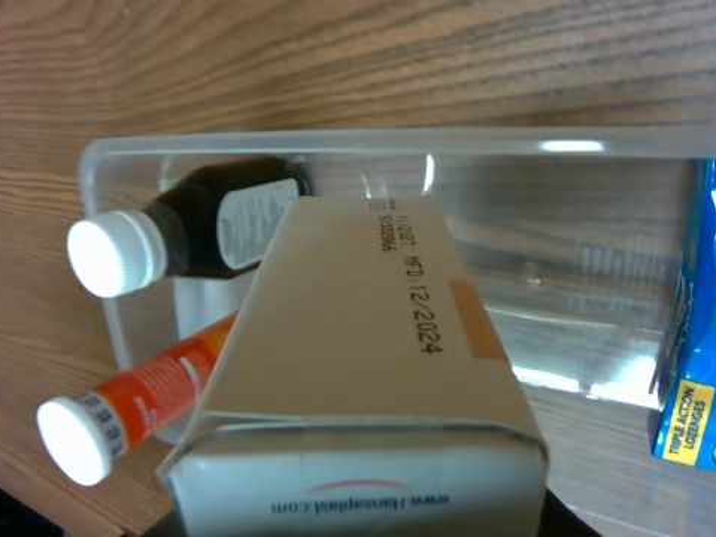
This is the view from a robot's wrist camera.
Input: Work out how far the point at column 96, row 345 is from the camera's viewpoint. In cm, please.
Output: about 41.6 centimetres
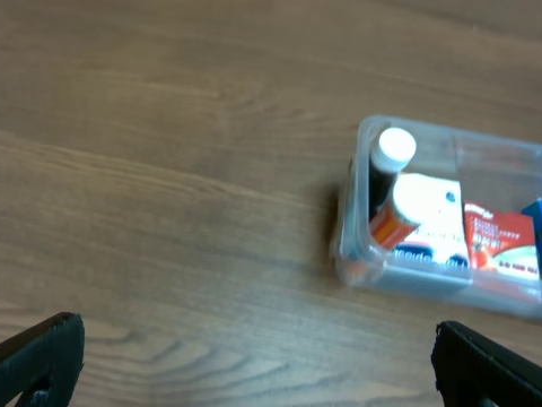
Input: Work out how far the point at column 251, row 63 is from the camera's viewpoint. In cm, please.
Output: about 47.1 centimetres
